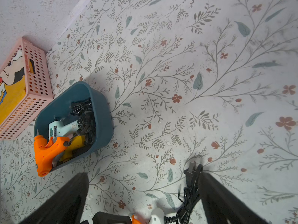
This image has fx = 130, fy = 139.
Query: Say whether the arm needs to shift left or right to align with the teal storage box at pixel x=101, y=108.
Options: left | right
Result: left
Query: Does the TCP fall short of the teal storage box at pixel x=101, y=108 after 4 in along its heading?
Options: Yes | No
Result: Yes
